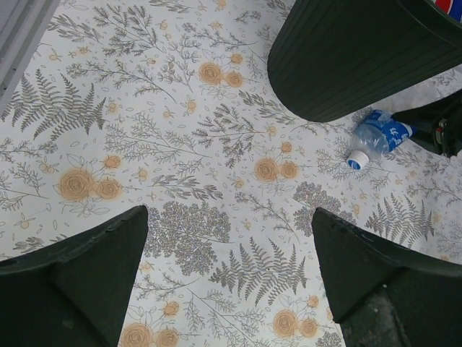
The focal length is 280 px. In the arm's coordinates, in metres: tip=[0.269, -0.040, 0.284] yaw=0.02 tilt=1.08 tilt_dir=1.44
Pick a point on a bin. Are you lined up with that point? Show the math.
Bin: at (354, 58)
Going straight down, the gripper lands at: (179, 224)
Offset right in the picture ~ 0.170 m
Offset up in the picture ~ 0.185 m
Picture right, in the arm's axes = (cos(yaw), sin(yaw)) = (cos(0.02), sin(0.02)) = (1.000, 0.020)
Picture up, in the arm's axes = (-sin(yaw), cos(yaw)) = (-0.020, 1.000)
Move = offset right * picture right + offset up * picture up = 0.170 * (1.000, 0.020) + 0.185 * (-0.020, 1.000) = (0.166, 0.188) m
Goal = tip + move = (0.269, -0.040) + (0.166, 0.188) = (0.435, 0.148) m
Length of the move = sqrt(0.166**2 + 0.188**2) = 0.251 m
Lined up (within 0.02 m)? 0.251 >= 0.02, so no
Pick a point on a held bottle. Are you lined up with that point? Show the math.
Held bottle: at (379, 137)
Going straight down, the gripper lands at: (179, 224)
Offset right in the picture ~ 0.331 m
Offset up in the picture ~ 0.153 m
Picture right, in the arm's axes = (cos(yaw), sin(yaw)) = (cos(0.02), sin(0.02)) = (1.000, 0.020)
Picture up, in the arm's axes = (-sin(yaw), cos(yaw)) = (-0.020, 1.000)
Move = offset right * picture right + offset up * picture up = 0.331 * (1.000, 0.020) + 0.153 * (-0.020, 1.000) = (0.328, 0.160) m
Goal = tip + move = (0.269, -0.040) + (0.328, 0.160) = (0.597, 0.120) m
Length of the move = sqrt(0.328**2 + 0.160**2) = 0.365 m
Lined up (within 0.02 m)? 0.365 >= 0.02, so no
